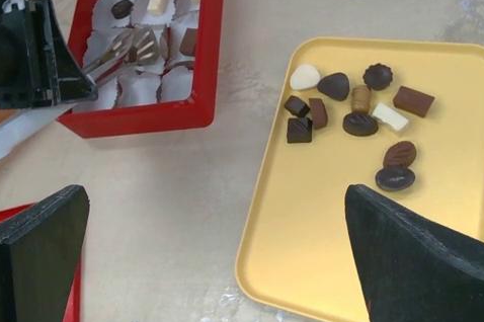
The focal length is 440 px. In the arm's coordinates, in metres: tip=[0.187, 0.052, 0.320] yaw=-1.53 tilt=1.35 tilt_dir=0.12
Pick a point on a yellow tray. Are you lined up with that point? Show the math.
Yellow tray: pixel (296, 274)
Going straight down, the gripper lands at: (328, 297)
Offset right in the picture: about -0.030 m
Offset up in the picture: about 0.023 m
Picture right, in the arm's axes = (cos(yaw), sin(yaw)) = (cos(-1.53), sin(-1.53)) = (0.041, -0.999)
Picture up, in the arm's axes = (-sin(yaw), cos(yaw)) = (0.999, 0.041)
Move = offset right * picture right + offset up * picture up = -0.030 * (0.041, -0.999) + 0.023 * (0.999, 0.041) = (0.022, 0.031) m
New position = tip + move = (0.187, 0.052) + (0.022, 0.031) = (0.209, 0.083) m
Length of the move = sqrt(0.022^2 + 0.031^2) = 0.038 m
Lined up (within 0.02 m)? 0.038 >= 0.02, so no
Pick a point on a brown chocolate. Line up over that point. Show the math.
Brown chocolate: pixel (412, 100)
Going straight down, the gripper lands at: (328, 297)
Offset right in the picture: about 0.106 m
Offset up in the picture: about 0.184 m
Picture right, in the arm's axes = (cos(yaw), sin(yaw)) = (cos(-1.53), sin(-1.53)) = (0.041, -0.999)
Picture up, in the arm's axes = (-sin(yaw), cos(yaw)) = (0.999, 0.041)
Move = offset right * picture right + offset up * picture up = 0.106 * (0.041, -0.999) + 0.184 * (0.999, 0.041) = (0.188, -0.098) m
New position = tip + move = (0.187, 0.052) + (0.188, -0.098) = (0.375, -0.046) m
Length of the move = sqrt(0.188^2 + (-0.098)^2) = 0.212 m
Lined up to begin with (within 0.02 m)? 0.212 >= 0.02, so no
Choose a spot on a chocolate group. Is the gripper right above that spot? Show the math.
Chocolate group: pixel (358, 125)
Going straight down, the gripper lands at: (328, 297)
Offset right in the picture: about 0.051 m
Offset up in the picture: about 0.166 m
Picture right, in the arm's axes = (cos(yaw), sin(yaw)) = (cos(-1.53), sin(-1.53)) = (0.041, -0.999)
Picture up, in the arm's axes = (-sin(yaw), cos(yaw)) = (0.999, 0.041)
Move = offset right * picture right + offset up * picture up = 0.051 * (0.041, -0.999) + 0.166 * (0.999, 0.041) = (0.168, -0.044) m
New position = tip + move = (0.187, 0.052) + (0.168, -0.044) = (0.355, 0.008) m
Length of the move = sqrt(0.168^2 + (-0.044)^2) = 0.174 m
Lined up (within 0.02 m)? 0.174 >= 0.02, so no
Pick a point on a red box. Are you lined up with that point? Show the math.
Red box: pixel (171, 115)
Going straight down, the gripper lands at: (328, 297)
Offset right in the picture: about -0.154 m
Offset up in the picture: about 0.204 m
Picture right, in the arm's axes = (cos(yaw), sin(yaw)) = (cos(-1.53), sin(-1.53)) = (0.041, -0.999)
Picture up, in the arm's axes = (-sin(yaw), cos(yaw)) = (0.999, 0.041)
Move = offset right * picture right + offset up * picture up = -0.154 * (0.041, -0.999) + 0.204 * (0.999, 0.041) = (0.197, 0.162) m
New position = tip + move = (0.187, 0.052) + (0.197, 0.162) = (0.384, 0.214) m
Length of the move = sqrt(0.197^2 + 0.162^2) = 0.255 m
Lined up (within 0.02 m)? 0.255 >= 0.02, so no
